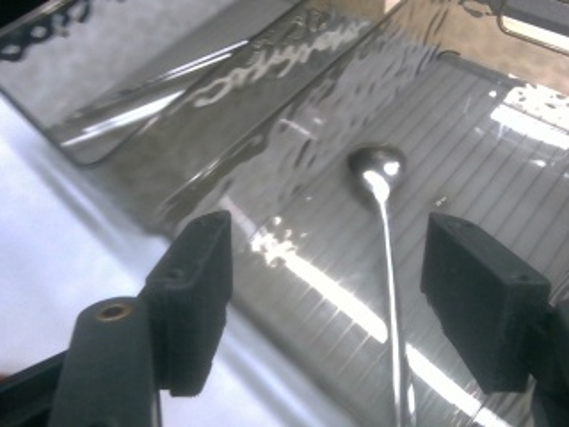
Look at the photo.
From the camera, how far is the spot at pixel (342, 191)? Answer: 24.8 centimeters.
Estimate the distance between the camera and the metal spoon at pixel (377, 166). Answer: 24.2 centimeters.
Please compare the spot at pixel (402, 177) and the spot at pixel (226, 157) and say which is nearer to the camera. Answer: The spot at pixel (226, 157).
